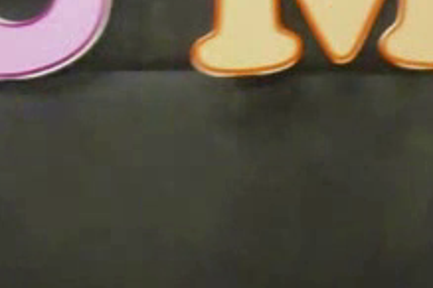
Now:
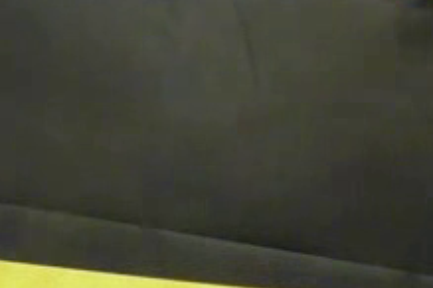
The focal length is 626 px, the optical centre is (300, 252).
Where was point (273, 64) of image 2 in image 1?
[110, 167]
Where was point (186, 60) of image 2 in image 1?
[34, 174]
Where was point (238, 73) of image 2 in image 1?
[81, 181]
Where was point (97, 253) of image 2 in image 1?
out of view
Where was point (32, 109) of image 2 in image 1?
out of view
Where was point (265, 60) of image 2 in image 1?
[103, 164]
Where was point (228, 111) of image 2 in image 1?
[79, 217]
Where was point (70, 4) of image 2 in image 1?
out of view
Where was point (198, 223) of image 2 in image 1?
out of view
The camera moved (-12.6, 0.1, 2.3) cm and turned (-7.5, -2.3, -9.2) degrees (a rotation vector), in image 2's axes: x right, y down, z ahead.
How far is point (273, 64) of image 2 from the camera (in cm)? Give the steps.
Match in image 1: (110, 167)
Lens distortion: too large to triangulate
Estimated depth: about 61.2 cm
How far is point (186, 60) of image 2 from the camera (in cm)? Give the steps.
Match in image 1: (34, 174)
Lens distortion: too large to triangulate
Estimated depth: about 61.2 cm
